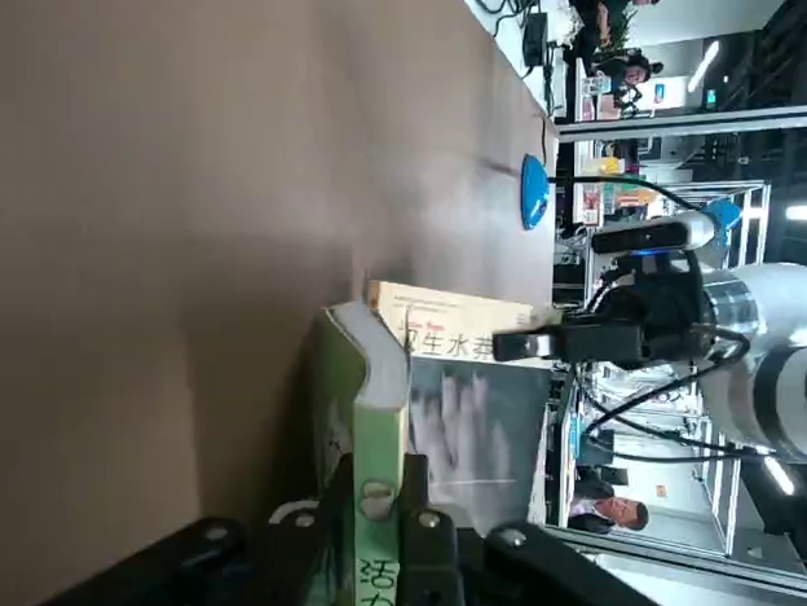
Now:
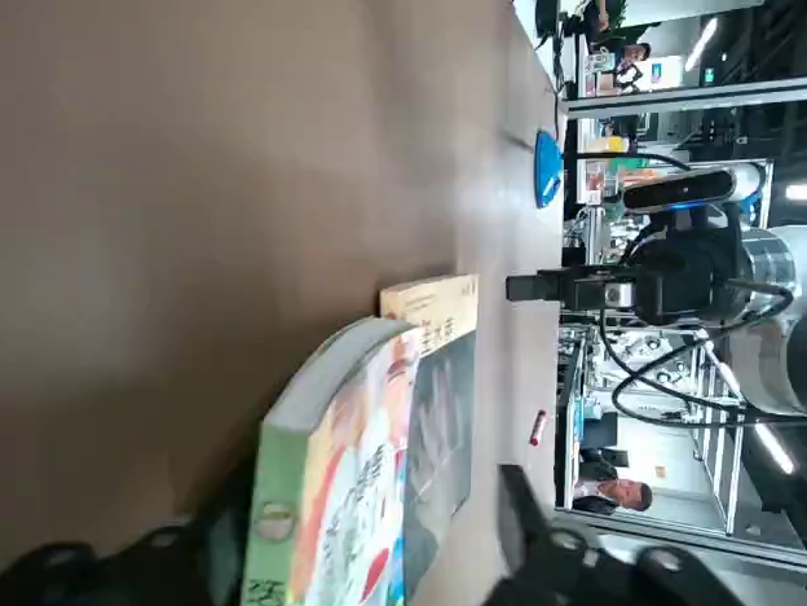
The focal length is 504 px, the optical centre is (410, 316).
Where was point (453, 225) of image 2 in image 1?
[425, 252]
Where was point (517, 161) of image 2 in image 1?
[502, 186]
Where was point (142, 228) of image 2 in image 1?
[104, 272]
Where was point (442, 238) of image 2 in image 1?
[413, 265]
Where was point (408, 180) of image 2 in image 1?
[375, 213]
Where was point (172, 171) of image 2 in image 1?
[134, 221]
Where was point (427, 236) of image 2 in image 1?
[396, 263]
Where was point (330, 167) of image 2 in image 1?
[291, 207]
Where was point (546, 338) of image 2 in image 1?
hidden
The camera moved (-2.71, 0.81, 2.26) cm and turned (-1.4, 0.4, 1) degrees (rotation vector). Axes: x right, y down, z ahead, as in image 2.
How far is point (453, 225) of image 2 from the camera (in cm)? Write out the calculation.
In image 1: (425, 252)
Lens distortion: small
Without the rotation = (425, 252) rotated by (1.4, -0.4, -1) degrees = (420, 239)
Parallax in x = 420 - 453 = -33 px
Pixels from centre = 420 - 410 = 10 px
Depth = (focal length * move right - pixels from centre * move ahead) / parallax = (504 * (-2.71) - 10 * 2.26) / (-33) = (-1365.84 - 22.6) / (-33) = -1388.44 / (-33) = 42.1 cm
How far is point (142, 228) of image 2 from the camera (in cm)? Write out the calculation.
In image 1: (104, 272)
Lens distortion: small
Without the rotation = (104, 272) rotated by (1.4, -0.4, -1) degrees = (98, 265)
Parallax in x = 98 - 142 = -44 px
Pixels from centre = 98 - 410 = -312 px
Depth = (focal length * move right - pixels from centre * move ahead) / parallax = (504 * (-2.71) - (-312) * 2.26) / (-44) = (-1365.84 - (-705.12)) / (-44) = -660.72 / (-44) = 15.0 cm
